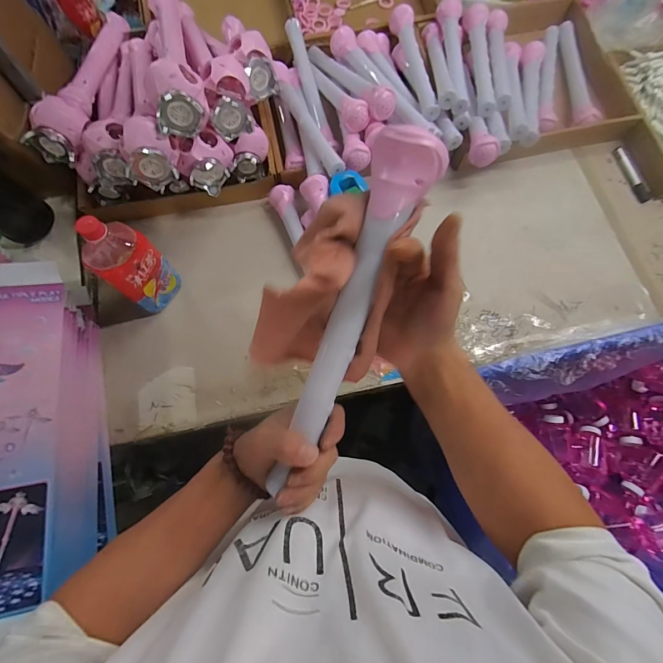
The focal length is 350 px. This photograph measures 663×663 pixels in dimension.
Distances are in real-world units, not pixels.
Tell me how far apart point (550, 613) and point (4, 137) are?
929 millimetres

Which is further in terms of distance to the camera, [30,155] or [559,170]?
[559,170]

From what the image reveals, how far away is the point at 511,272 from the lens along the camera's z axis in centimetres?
70.4

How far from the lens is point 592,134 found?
0.77 m

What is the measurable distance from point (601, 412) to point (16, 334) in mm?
1026

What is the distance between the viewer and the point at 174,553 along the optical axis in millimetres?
291

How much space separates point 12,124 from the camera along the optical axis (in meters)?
0.59

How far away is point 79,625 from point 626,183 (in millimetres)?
1108

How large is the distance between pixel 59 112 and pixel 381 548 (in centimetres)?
81.6

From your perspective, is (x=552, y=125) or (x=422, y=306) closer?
(x=422, y=306)

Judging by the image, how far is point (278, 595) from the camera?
22.9cm

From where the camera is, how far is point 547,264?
27.84 inches

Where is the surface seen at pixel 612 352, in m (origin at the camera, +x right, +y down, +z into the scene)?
(0.435, 0.032, 0.538)

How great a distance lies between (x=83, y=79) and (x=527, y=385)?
0.96 metres

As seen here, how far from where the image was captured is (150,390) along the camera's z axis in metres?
0.61

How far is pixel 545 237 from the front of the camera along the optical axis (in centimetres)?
72.6

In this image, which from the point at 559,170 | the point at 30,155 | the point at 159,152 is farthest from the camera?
the point at 559,170

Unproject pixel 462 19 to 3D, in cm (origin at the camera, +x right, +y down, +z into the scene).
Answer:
(30.7, -73.2, 81.6)

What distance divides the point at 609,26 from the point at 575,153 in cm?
45.4

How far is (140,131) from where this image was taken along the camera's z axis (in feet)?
1.76

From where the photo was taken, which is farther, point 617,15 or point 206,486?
point 617,15

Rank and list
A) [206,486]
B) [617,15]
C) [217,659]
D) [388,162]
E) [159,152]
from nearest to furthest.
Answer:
[217,659]
[388,162]
[206,486]
[159,152]
[617,15]

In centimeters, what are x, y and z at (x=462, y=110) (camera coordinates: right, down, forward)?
(26.3, -44.3, 69.9)
